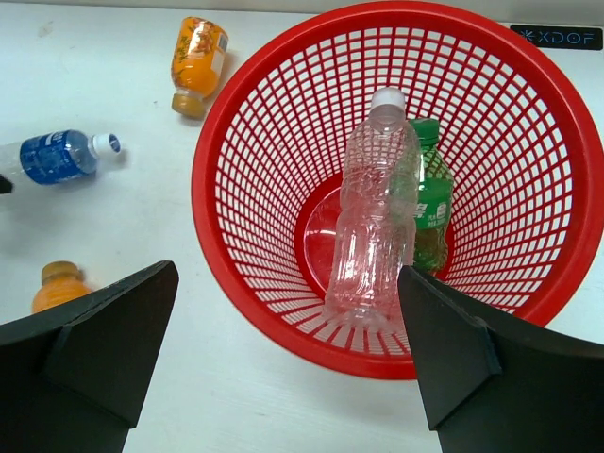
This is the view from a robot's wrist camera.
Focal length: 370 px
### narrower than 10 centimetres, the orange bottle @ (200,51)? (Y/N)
Y.

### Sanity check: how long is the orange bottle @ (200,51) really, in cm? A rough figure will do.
Approximately 12 centimetres.

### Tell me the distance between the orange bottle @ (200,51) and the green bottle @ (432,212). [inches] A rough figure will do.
Approximately 14 inches.

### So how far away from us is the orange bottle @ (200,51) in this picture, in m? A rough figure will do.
Approximately 0.48 metres.

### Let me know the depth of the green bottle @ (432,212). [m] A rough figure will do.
Approximately 0.34 metres.

